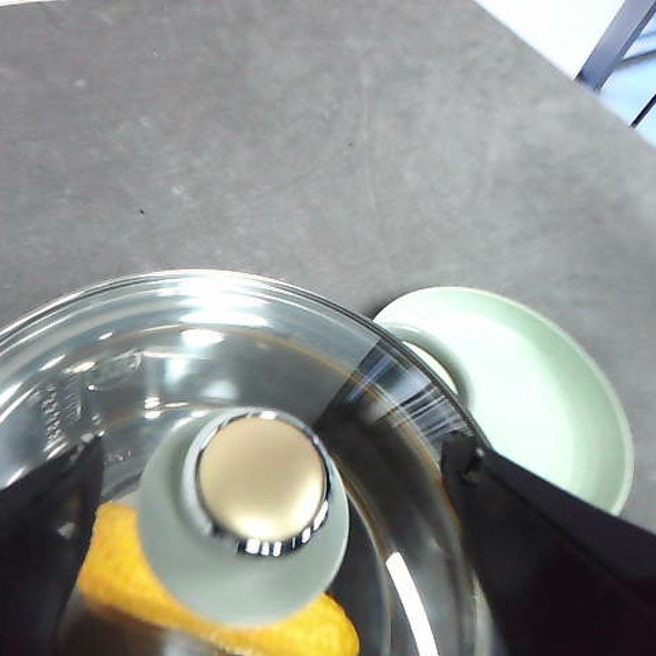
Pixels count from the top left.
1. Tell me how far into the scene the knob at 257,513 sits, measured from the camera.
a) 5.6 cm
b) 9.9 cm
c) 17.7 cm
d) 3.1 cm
c
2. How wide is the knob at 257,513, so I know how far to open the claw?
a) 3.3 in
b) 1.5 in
b
